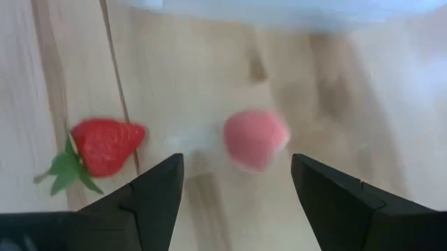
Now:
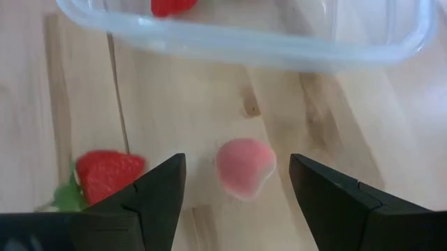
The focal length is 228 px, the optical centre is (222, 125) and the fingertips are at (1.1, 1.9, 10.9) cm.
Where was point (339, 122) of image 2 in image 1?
[352, 88]
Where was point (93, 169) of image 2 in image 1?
[90, 138]
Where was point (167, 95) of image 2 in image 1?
[167, 58]
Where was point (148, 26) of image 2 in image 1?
out of view
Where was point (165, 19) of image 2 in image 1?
out of view
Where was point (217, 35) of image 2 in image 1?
out of view
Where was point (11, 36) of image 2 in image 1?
out of view
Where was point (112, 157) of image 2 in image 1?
[109, 126]
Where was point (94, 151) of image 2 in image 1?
[90, 119]
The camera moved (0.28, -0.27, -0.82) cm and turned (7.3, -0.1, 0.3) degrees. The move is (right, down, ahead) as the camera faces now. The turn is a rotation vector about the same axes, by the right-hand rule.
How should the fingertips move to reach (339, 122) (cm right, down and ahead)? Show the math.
Same point in image 1: (352, 88)
Lens distortion: small
With the camera's turn undone = (352, 88) rotated by (-7.3, 0.1, -0.3) degrees = (351, 117)
Shift in x = 351 - 339 = 12 px
Pixels from centre = 351 - 222 = 129 px
Depth = (focal length * move right - pixels from centre * move ahead) / shift = (228 * 0.28 - 129 * (-0.82)) / 12 = (63.84 - (-105.78)) / 12 = 169.62 / 12 = 14.1 cm
Right of the camera = (x - centre x) * depth / focal length = (339 - 222) * 14.1 / 228 = 7.2 cm
Down from the camera = (y - centre y) * depth / focal length = (122 - 125) * 14.1 / 228 = -0.2 cm
From the fingertips = (right, down, depth) - fingertips = (7.2, -0.2, 14.1) - (1.1, 1.9, 10.9) = (6.1, -2.1, 3.2) cm
Between the fingers? no
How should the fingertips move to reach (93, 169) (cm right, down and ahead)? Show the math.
Same point in image 1: (90, 138)
Lens distortion: small
With the camera's turn undone = (90, 138) rotated by (-7.3, 0.1, -0.3) degrees = (89, 168)
Shift in x = 89 - 93 = -4 px, too small to triangulate
Depth ~ 11.1 cm
Right of the camera = (x - centre x) * depth / focal length = (93 - 222) * 11.1 / 228 = -6.3 cm
Down from the camera = (y - centre y) * depth / focal length = (169 - 125) * 11.1 / 228 = 2.1 cm
From the fingertips = (right, down, depth) - fingertips = (-6.3, 2.1, 11.1) - (1.1, 1.9, 10.9) = (-7.4, 0.2, 0.2) cm
Between the fingers? no
